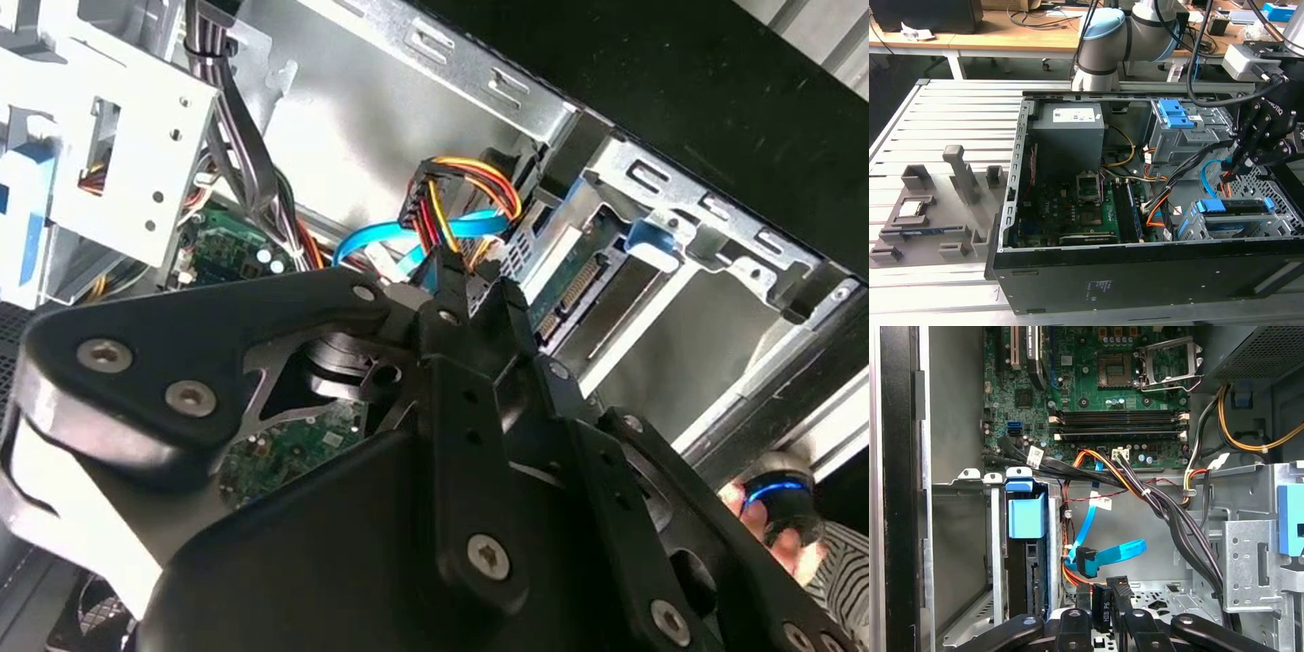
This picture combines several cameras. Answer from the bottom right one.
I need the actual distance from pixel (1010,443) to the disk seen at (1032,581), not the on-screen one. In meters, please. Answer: 0.14 meters.
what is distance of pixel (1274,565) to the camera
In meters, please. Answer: 0.18 meters.
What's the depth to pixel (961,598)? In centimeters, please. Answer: 25 centimeters.
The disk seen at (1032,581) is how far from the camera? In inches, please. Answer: 7 inches.
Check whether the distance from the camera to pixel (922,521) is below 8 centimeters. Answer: No.
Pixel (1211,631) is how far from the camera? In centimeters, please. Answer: 10 centimeters.
